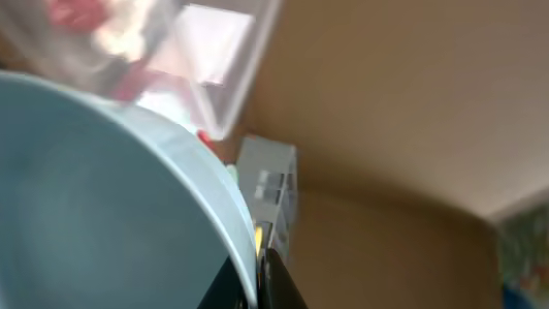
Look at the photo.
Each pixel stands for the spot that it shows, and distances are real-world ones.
[request] Find the distance between the point at (475, 222) and the point at (397, 137).
[reply] 45.0 cm
[request] Find the distance between the point at (187, 33) and the point at (272, 170).
[reply] 40.3 cm
[request] Find the distance between the point at (114, 184) and the point at (326, 101).
[reply] 64.5 cm
[request] What is the distance between the camera and the point at (475, 222)?
[reply] 100.4 cm
[request] Who is nearer to the camera, the point at (326, 101) or the point at (187, 33)?
[reply] The point at (187, 33)
[request] I need to know: is the point at (272, 170) over 100 cm from the camera?
[reply] No
[request] Which is nearest the camera out of the point at (114, 184) and the point at (397, 137)?
[reply] The point at (114, 184)
